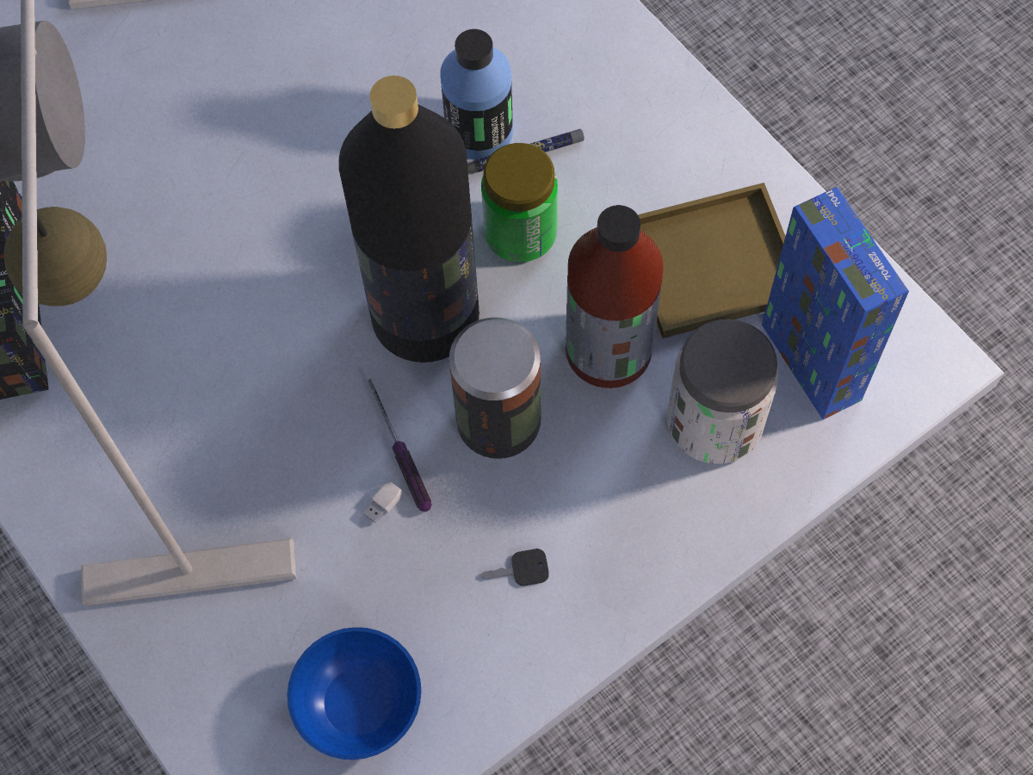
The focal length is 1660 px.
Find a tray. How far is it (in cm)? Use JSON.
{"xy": [715, 257], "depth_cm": 136.1}
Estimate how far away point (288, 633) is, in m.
1.241
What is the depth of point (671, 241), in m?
1.368
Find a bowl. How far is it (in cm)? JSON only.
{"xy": [354, 693], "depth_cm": 121.7}
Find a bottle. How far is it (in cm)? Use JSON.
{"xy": [612, 300], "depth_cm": 118.7}
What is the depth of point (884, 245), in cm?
238.0
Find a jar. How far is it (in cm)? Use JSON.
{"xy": [722, 391], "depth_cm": 119.3}
